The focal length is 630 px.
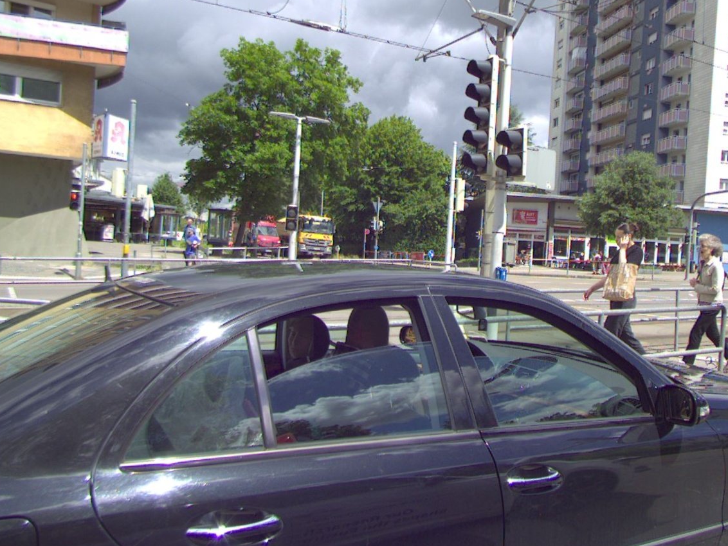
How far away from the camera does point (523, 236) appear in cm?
5855

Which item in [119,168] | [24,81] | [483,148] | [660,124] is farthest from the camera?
[660,124]

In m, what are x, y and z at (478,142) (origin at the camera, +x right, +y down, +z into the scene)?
(1.37, -1.50, 7.46)

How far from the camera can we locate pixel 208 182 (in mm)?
29604

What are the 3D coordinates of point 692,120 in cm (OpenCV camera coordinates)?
(3406, -1514, 6384)

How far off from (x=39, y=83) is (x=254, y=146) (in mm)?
9653

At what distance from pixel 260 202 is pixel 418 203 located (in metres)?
28.8

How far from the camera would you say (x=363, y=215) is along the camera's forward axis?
63.0 metres

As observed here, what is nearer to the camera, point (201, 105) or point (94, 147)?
point (94, 147)

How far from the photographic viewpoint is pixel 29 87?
2828 centimetres

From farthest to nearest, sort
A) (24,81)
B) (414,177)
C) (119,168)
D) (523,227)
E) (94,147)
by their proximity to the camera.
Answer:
(414,177), (523,227), (24,81), (94,147), (119,168)

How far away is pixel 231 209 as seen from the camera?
3146 cm

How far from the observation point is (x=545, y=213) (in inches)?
2269

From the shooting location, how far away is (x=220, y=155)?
33.0 meters

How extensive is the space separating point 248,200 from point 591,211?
29.5m

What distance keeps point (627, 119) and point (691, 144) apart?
11387 millimetres

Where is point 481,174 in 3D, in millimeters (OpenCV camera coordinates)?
(1419, -1136, 7549)

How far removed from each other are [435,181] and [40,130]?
41.1m

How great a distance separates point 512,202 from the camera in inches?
2306

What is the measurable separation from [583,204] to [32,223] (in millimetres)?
38931

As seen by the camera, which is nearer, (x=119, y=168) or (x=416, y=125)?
(x=119, y=168)

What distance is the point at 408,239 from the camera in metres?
59.8

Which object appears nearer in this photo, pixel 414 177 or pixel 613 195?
pixel 613 195
